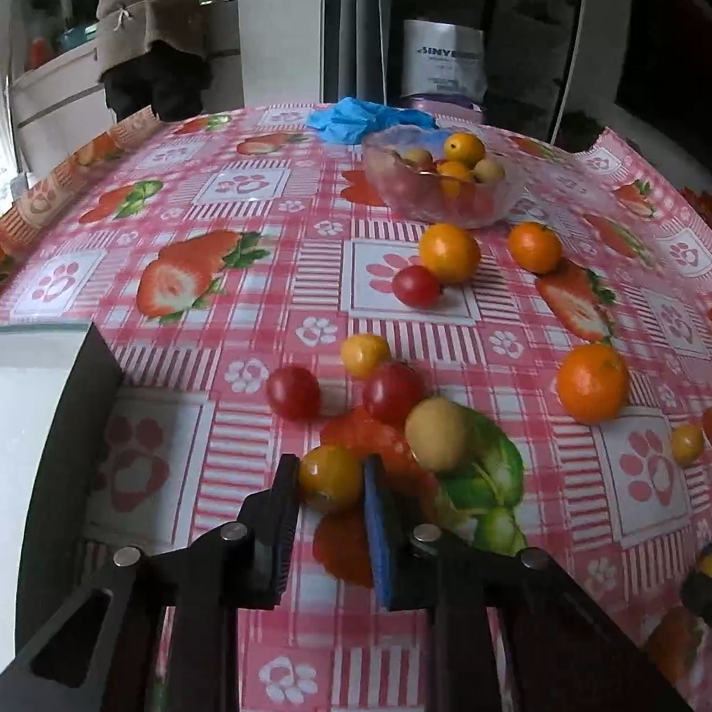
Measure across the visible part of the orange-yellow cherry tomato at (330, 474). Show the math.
Actual size ≈ 2.4 cm
Edges: (327, 444), (336, 513)
Size in pixels = sqrt((336 - 327)^2 + (513 - 444)^2) = 70 px
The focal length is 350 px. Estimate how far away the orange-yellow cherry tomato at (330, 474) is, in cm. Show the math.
Distance = focal length * actual size / size in pixels = 350 * 2.4 / 70 = 12.0 cm
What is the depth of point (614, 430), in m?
0.139
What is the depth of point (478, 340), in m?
0.171
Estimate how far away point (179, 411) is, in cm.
14.5
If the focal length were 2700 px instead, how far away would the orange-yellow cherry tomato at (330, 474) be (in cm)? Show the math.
Distance = focal length * actual size / size in pixels = 2700 * 2.4 / 70 = 92.6 cm
